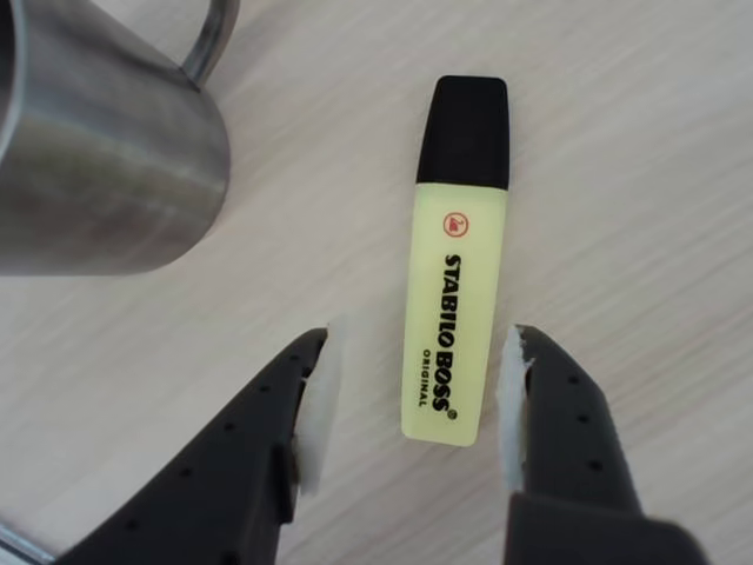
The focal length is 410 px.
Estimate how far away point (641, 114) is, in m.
0.132
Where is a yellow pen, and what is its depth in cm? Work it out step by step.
Position in the image: (464, 167)
Edges: (410, 255), (499, 264)
Size in pixels = sqrt((499 - 410)^2 + (264 - 255)^2) = 89 px
Real size: about 2.8 cm
Distance = focal length * real size / size in pixels = 410 * 2.8 / 89 = 12.9 cm
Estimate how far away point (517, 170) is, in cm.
13.9
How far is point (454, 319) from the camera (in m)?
0.134
